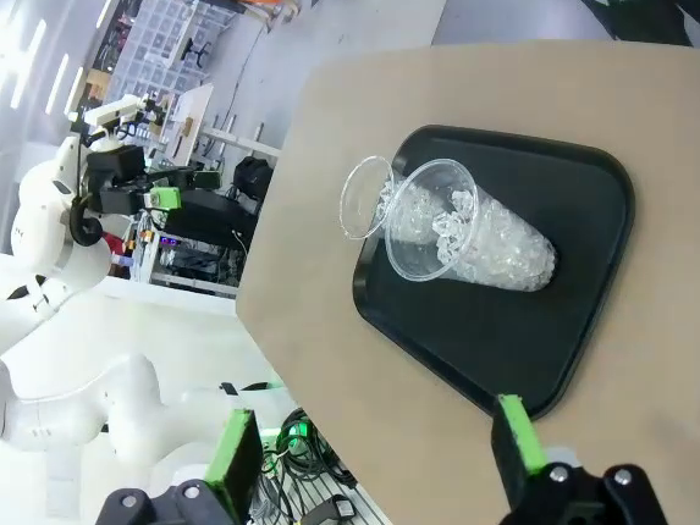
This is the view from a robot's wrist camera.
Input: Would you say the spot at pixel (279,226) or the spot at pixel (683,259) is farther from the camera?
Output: spot at pixel (279,226)
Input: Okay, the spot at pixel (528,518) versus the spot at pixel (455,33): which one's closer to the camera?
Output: spot at pixel (528,518)
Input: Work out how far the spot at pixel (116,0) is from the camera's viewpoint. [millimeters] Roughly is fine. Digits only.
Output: 4302
